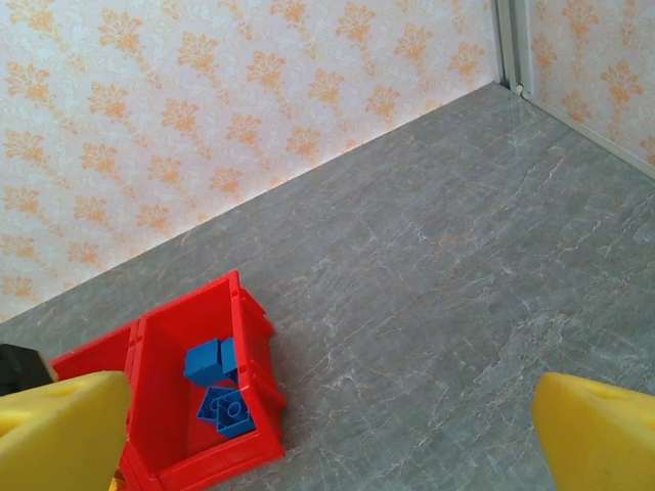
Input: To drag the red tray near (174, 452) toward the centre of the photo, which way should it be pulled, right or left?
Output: right
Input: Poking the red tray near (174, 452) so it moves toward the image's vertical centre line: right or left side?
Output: left
